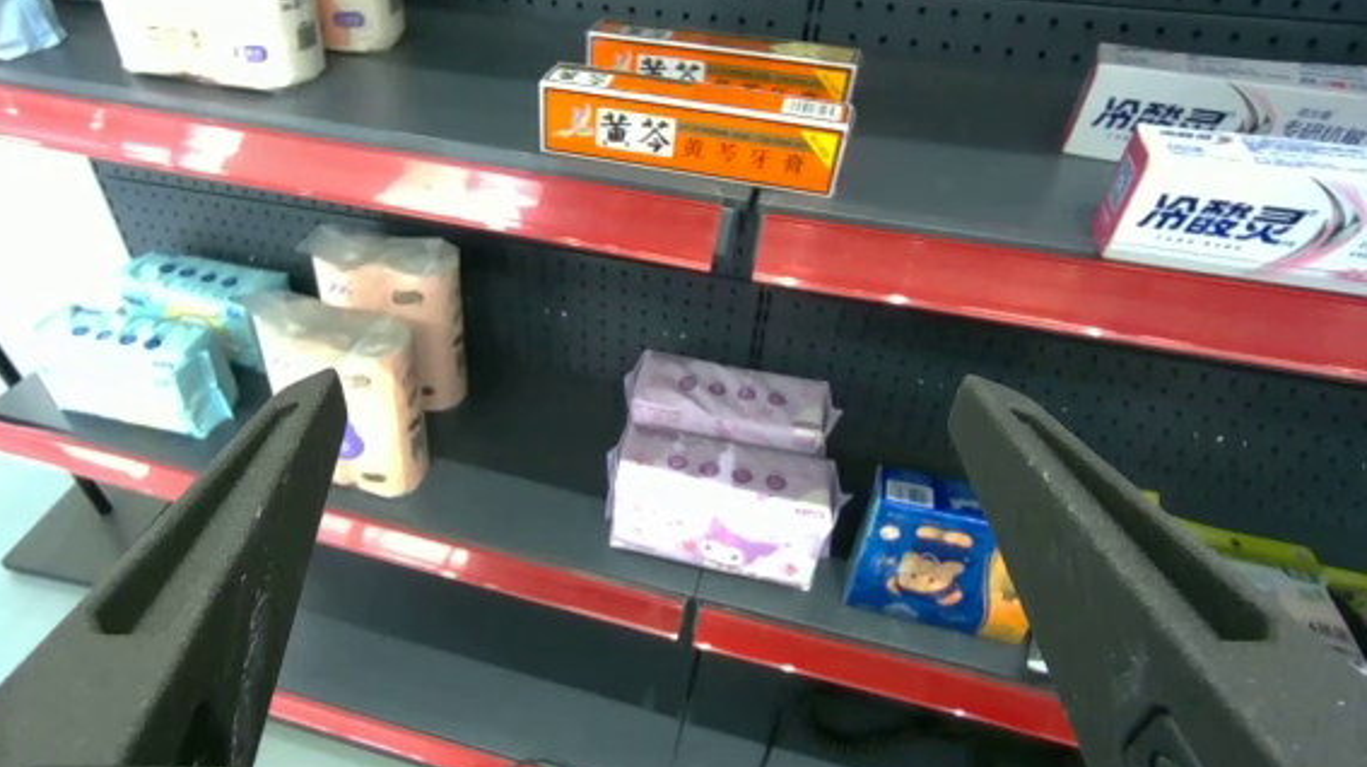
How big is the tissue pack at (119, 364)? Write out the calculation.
Real size: about 19.8 cm
Endpoints: (38, 347), (234, 388)
Size in pixels = sqrt((234 - 38)^2 + (388 - 347)^2) = 200 px
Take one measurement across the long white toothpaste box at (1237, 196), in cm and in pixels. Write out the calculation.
Real size: about 6.5 cm
Endpoints: (1228, 273), (1245, 137)
Size in pixels = sqrt((1245 - 1228)^2 + (273 - 137)^2) = 137 px
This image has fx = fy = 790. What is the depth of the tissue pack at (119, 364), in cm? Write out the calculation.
Depth = focal length * real size / size in pixels = 790 * 19.8 / 200 = 78.2 cm
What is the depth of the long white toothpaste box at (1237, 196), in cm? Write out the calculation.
Depth = focal length * real size / size in pixels = 790 * 6.5 / 137 = 37.5 cm
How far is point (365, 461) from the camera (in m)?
0.728
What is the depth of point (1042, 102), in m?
0.556
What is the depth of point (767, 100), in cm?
44.5
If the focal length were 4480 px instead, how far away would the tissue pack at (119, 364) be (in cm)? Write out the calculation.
Depth = focal length * real size / size in pixels = 4480 * 19.8 / 200 = 443.5 cm
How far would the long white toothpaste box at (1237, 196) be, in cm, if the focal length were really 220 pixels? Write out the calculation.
Depth = focal length * real size / size in pixels = 220 * 6.5 / 137 = 10.4 cm
